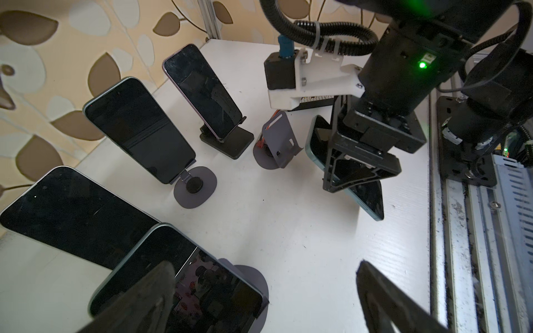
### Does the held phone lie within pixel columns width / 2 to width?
Yes.

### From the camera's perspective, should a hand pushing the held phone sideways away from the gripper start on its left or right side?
Left.

